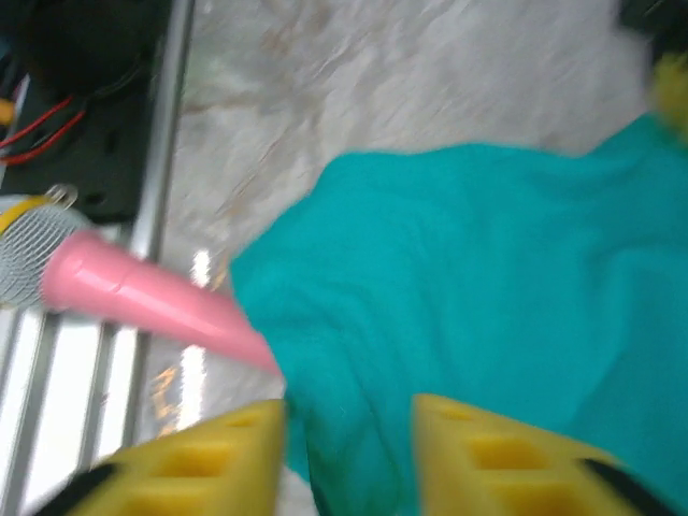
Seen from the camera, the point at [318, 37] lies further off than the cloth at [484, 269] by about 0.06 m.
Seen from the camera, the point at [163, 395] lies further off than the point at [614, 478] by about 0.14 m.
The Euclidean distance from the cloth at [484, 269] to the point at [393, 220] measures 0.05 m.
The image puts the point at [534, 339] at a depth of 0.20 m.
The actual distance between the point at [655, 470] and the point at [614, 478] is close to 0.17 m.
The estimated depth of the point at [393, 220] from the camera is 0.22 m.
